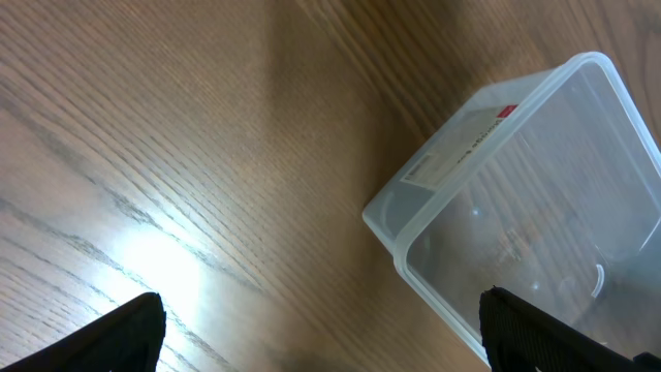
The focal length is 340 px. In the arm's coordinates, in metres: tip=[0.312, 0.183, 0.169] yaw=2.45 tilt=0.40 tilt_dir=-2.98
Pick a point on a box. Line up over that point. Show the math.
Box: pixel (514, 210)
Where the gripper would land: (269, 193)
Offset right in the image ≈ 0.238 m
Offset up in the image ≈ -0.025 m
Image right, in the arm's axes = (cos(yaw), sin(yaw)) = (cos(2.45), sin(2.45)) = (-0.770, 0.638)
Image up, in the arm's axes = (-sin(yaw), cos(yaw)) = (-0.638, -0.770)
Move = offset right × image right + offset up × image up = 0.238 × (-0.770, 0.638) + (-0.025) × (-0.638, -0.770) = (-0.167, 0.171) m
New position = tip + move = (0.312, 0.183) + (-0.167, 0.171) = (0.145, 0.354) m
Length of the move = √((-0.167)² + 0.171²) = 0.239 m
Lined up before the move (within 0.02 m)? 0.239 ≥ 0.02, so no
